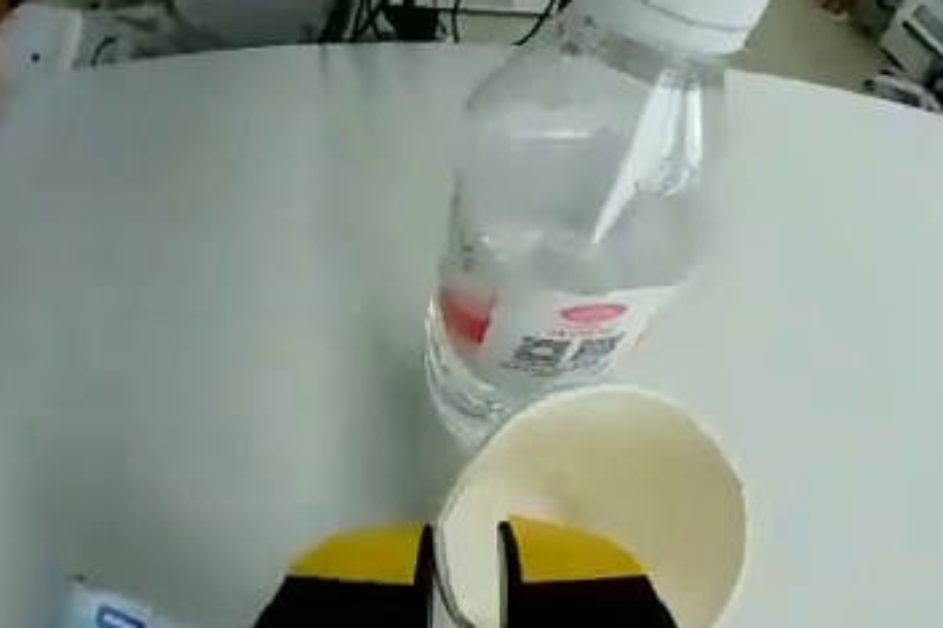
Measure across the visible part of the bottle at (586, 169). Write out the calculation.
Actual size ≈ 5.0 cm
Edge pixels: (463, 135), (702, 201)
Apparent size = √((702 - 463)² + (201 - 135)²) = 248 px
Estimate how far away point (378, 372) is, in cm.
20.7
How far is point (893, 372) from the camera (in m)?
0.237
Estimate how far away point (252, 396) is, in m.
0.194
